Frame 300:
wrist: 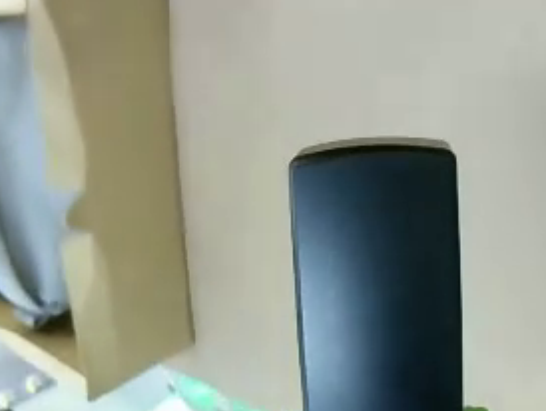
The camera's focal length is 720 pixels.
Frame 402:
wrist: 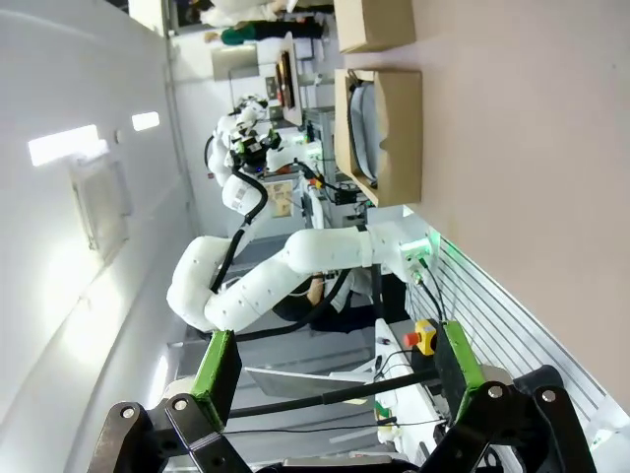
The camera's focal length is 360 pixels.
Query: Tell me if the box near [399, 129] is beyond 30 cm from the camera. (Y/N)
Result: Y
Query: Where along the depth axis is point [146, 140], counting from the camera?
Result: roughly 396.9 cm
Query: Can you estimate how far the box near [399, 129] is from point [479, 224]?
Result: roughly 21.6 cm
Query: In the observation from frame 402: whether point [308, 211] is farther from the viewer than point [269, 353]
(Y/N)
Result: N
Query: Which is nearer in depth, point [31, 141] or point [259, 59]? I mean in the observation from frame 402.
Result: point [31, 141]
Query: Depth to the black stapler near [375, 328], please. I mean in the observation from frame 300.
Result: roughly 11.4 cm
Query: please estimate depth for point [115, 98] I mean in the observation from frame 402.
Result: roughly 309.6 cm
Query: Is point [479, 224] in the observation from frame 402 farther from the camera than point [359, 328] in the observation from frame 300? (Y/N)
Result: Y
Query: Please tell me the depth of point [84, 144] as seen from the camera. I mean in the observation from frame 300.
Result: roughly 37.1 cm
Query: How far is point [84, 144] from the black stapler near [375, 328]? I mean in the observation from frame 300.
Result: roughly 28.5 cm
